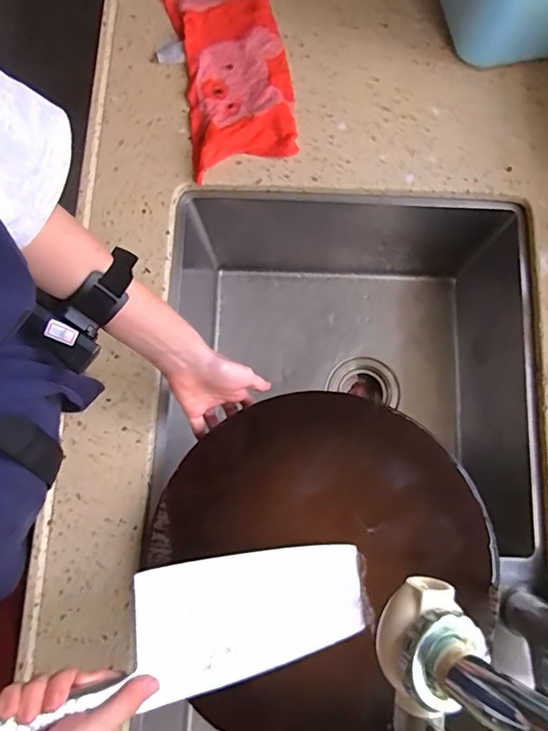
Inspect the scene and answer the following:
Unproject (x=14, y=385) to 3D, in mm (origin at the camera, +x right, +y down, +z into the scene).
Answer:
(-209, 16, 419)

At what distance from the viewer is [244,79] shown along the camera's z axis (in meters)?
0.624

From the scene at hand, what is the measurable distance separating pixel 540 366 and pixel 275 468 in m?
0.317

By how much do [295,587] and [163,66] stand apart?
0.623m

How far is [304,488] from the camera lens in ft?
1.712

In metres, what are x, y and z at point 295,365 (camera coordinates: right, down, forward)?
(0.036, 0.001, 0.801)

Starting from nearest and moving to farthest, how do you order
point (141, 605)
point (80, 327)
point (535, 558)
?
point (141, 605), point (80, 327), point (535, 558)

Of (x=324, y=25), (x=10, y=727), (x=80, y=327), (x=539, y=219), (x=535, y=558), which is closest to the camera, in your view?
(x=10, y=727)

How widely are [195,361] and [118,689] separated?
0.848ft

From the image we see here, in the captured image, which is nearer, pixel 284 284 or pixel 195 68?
pixel 195 68

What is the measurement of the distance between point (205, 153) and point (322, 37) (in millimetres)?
231

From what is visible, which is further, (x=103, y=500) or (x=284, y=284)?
(x=284, y=284)

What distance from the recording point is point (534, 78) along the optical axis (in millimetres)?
614

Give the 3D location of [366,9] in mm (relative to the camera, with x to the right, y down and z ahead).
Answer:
(122, -461, 647)

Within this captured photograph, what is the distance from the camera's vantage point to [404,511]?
0.499 meters

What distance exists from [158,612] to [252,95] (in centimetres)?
57.0

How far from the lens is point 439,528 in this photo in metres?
0.489

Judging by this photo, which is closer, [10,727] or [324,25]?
[10,727]

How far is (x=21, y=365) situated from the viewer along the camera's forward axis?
1.399 ft

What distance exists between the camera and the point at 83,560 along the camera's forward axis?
20.67 inches

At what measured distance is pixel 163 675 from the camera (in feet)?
1.241

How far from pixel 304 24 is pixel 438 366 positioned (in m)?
0.516

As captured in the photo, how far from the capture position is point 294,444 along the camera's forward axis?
0.529m
